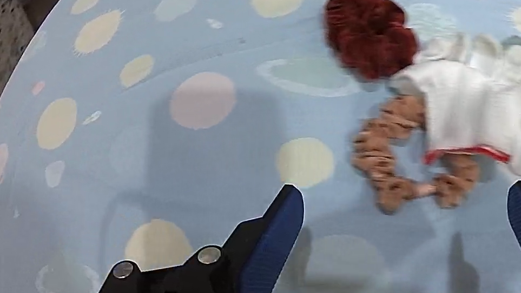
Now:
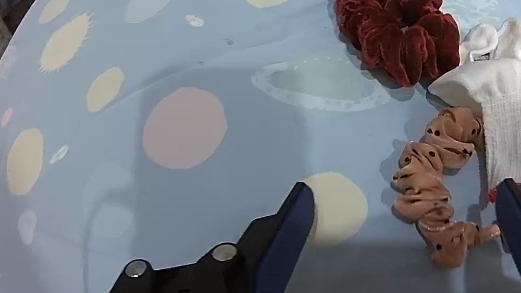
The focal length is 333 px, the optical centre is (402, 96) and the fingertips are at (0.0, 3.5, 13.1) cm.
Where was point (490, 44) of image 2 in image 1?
[442, 52]
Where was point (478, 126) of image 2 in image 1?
[422, 110]
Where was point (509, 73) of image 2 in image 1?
[449, 71]
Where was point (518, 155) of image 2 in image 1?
[450, 130]
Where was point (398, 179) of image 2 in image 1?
[357, 143]
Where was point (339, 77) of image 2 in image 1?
[323, 72]
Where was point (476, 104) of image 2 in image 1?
[421, 93]
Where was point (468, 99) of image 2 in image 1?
[415, 89]
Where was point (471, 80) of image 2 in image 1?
[417, 75]
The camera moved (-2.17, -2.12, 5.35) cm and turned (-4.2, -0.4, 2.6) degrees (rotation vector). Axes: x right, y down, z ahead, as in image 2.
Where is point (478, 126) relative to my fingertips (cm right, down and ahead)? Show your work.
In image 1: (422, 110)
Lens distortion: small
Corrected for the turn = (422, 110) rotated by (4.2, 0.4, -2.6) degrees = (424, 85)
Parallax in x = 424 - 478 = -54 px
Pixels from centre = 424 - 402 = 22 px
Depth = (focal length × move right - pixels from centre × move ahead) / parallax = (333 × (-2.17) - 22 × 5.35) / (-54) = (-722.61 - 117.7) / (-54) = -840.31 / (-54) = 15.6 cm
Right of the camera = (x - centre x) × depth / focal length = (478 - 402) × 15.6 / 333 = 3.6 cm
Down from the camera = (y - centre y) × depth / focal length = (126 - 96) × 15.6 / 333 = 1.4 cm
Offset = (right, down, depth) - fingertips = (3.6, 1.4, 15.6) - (0.0, 3.5, 13.1) = (3.6, -2.1, 2.5) cm
Between the fingers? no
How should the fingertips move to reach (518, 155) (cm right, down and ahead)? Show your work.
In image 1: (450, 130)
Lens distortion: too large to triangulate
Depth ≈ 13.9 cm
Right of the camera ≈ 5.1 cm
Down from the camera ≈ 2.6 cm
Offset = (right, down, depth) - fingertips = (5.1, 2.6, 13.9) - (0.0, 3.5, 13.1) = (5.1, -0.9, 0.8) cm
Between the fingers? no
